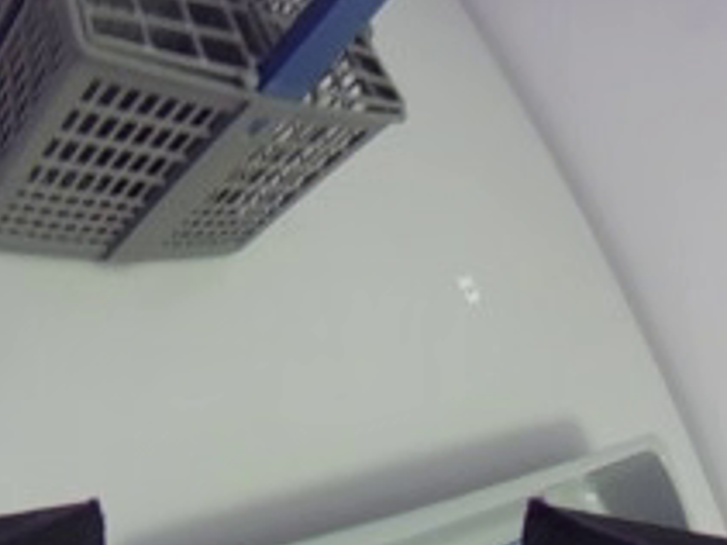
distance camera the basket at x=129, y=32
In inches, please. 8.9 inches
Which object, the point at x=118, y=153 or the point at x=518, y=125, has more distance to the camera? The point at x=518, y=125
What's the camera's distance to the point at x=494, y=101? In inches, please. 28.8 inches
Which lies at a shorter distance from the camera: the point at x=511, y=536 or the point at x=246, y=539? The point at x=246, y=539
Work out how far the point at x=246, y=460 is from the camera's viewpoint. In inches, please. 12.7 inches
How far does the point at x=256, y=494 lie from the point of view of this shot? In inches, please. 12.4 inches
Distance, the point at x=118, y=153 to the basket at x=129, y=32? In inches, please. 1.9 inches
